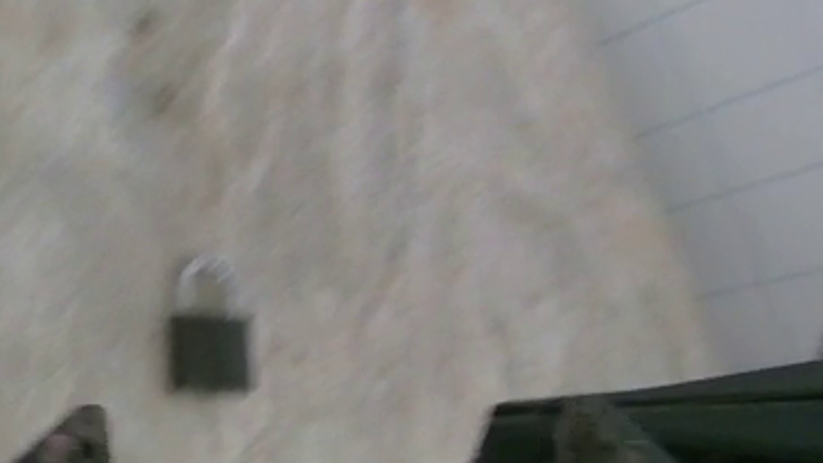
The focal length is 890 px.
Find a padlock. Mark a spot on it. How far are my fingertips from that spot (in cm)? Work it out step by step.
Where the fingertips would meet: pixel (335, 451), depth: about 9.6 cm
Padlock: pixel (206, 321), depth: about 31.9 cm
Forward = object depth - fingertip depth = 31.9 - 9.6 = 22.3 cm
Right of the fingertips: about -4.3 cm
Down from the fingertips: about 3.0 cm
Distance = sqrt(forward^2 + right^2 + down^2) = sqrt(22.3^2 + (-4.3)^2 + 3.0^2) = 22.9 cm
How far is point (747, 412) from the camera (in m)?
0.175
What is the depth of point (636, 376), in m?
0.523
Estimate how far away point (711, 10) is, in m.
0.656
